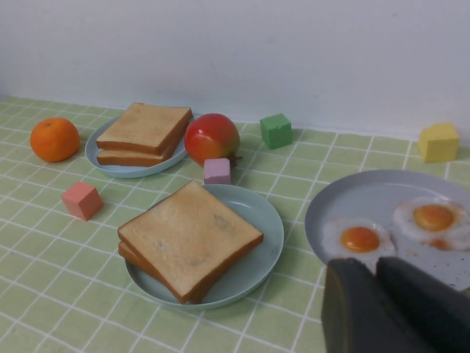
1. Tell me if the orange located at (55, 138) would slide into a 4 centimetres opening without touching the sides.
no
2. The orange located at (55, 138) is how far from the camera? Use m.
It's 0.711 metres away.
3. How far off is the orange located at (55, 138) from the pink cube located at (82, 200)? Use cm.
It comes to 16.5 centimetres.
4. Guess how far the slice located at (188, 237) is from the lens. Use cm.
The camera is 48.2 centimetres from the slice located at (188, 237).
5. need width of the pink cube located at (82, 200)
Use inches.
2.0 inches
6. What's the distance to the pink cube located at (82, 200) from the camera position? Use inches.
The depth is 23.4 inches.
